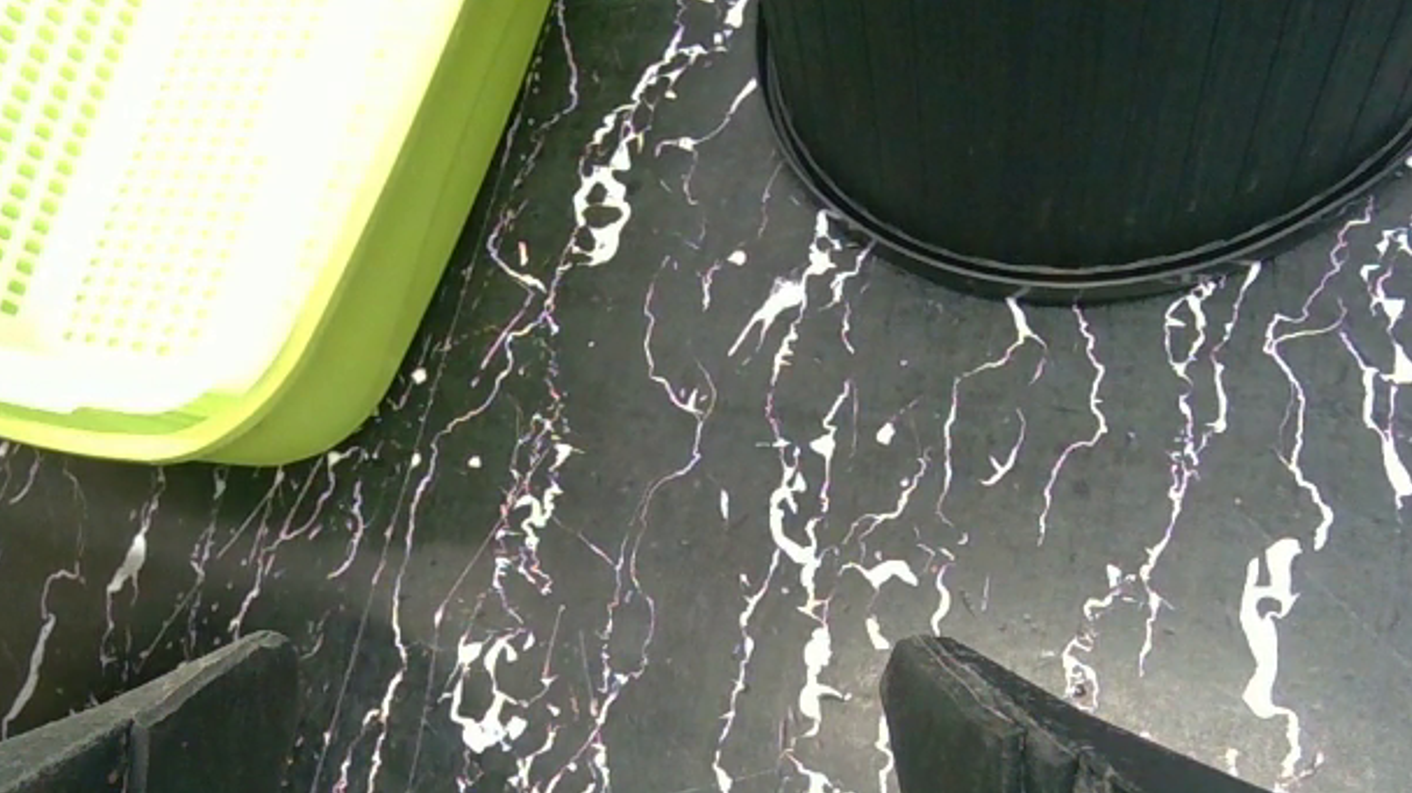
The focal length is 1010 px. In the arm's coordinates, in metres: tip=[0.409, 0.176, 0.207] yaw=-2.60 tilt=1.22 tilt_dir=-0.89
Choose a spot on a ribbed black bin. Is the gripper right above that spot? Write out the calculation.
Ribbed black bin: at (1078, 131)
Going straight down, the gripper lands at: (823, 765)
Offset right in the picture ≈ 0.093 m
Offset up in the picture ≈ 0.153 m
Picture right, in the arm's axes = (cos(yaw), sin(yaw)) = (cos(-2.60), sin(-2.60)) = (-0.857, -0.516)
Picture up, in the arm's axes = (-sin(yaw), cos(yaw)) = (0.516, -0.857)
Move = offset right × picture right + offset up × picture up = 0.093 × (-0.857, -0.516) + 0.153 × (0.516, -0.857) = (-0.001, -0.179) m
Goal = tip + move = (0.409, 0.176) + (-0.001, -0.179) = (0.408, -0.003) m
Length of the move = √((-0.001)² + (-0.179)²) = 0.179 m
Lined up (within 0.02 m)? 0.179 ≥ 0.02, so no
